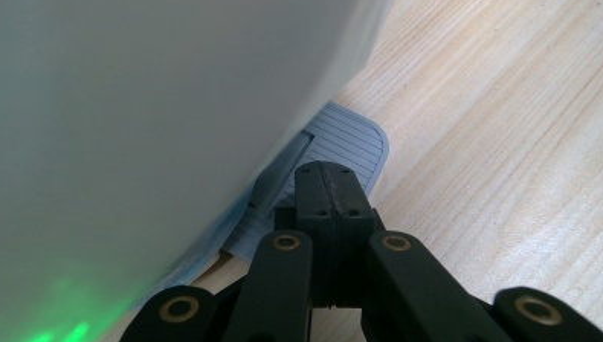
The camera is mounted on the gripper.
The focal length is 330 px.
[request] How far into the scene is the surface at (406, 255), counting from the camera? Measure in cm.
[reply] 6.6 cm or so.
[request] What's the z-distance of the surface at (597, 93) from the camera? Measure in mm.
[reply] About 135 mm.
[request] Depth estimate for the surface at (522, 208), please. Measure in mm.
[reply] Roughly 115 mm from the viewpoint.
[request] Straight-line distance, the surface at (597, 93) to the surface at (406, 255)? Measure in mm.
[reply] I get 129 mm.
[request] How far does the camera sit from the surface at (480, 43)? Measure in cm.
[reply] 15.5 cm.
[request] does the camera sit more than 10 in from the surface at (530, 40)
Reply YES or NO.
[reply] NO
